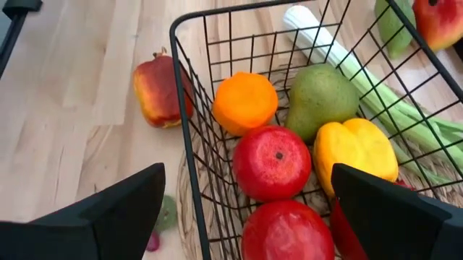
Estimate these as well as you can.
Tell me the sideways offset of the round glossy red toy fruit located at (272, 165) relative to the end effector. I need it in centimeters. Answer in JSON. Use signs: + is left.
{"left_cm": -2.8}
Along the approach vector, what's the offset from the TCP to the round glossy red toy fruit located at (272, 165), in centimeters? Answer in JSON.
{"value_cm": 9.2}
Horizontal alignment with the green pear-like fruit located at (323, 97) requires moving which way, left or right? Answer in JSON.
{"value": "right"}
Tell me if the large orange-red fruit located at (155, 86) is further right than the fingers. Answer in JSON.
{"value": false}
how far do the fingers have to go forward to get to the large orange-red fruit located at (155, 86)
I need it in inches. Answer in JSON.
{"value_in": 6.8}
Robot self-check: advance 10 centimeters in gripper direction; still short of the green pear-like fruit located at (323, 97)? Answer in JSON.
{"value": true}
